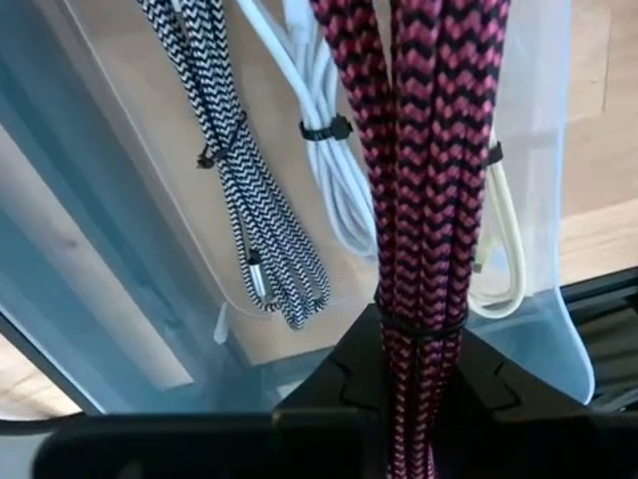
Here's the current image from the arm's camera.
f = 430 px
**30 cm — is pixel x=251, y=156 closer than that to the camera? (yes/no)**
Yes.

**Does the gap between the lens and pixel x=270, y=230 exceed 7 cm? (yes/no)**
Yes.

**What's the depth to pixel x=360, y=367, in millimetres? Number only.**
71

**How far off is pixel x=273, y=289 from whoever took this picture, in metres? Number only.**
0.180

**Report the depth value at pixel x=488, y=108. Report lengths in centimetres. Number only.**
5.8

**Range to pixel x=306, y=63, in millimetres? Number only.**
122

